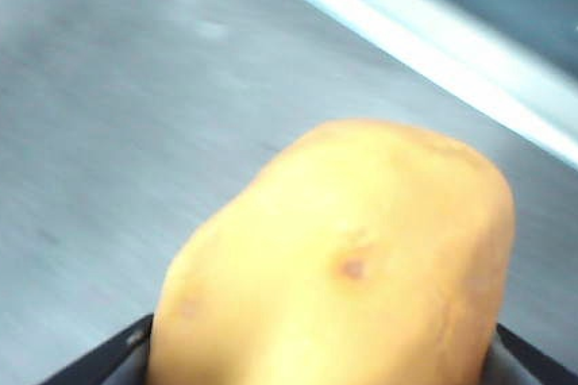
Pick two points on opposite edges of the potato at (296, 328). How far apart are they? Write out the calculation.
Real size ≈ 5.8 cm
Edge pixels: (162, 293), (478, 376)
Apparent size = √((478 - 162)² + (376 - 293)²) = 327 px
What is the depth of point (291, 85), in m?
0.314
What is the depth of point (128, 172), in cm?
31.1
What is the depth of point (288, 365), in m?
0.086
